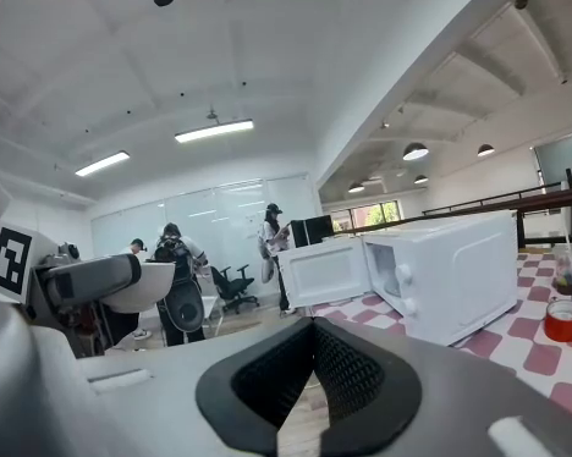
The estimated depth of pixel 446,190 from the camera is 468 cm.
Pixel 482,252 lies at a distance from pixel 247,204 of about 385 cm.
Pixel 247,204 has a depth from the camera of 386 cm.
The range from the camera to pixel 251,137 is 391 cm.
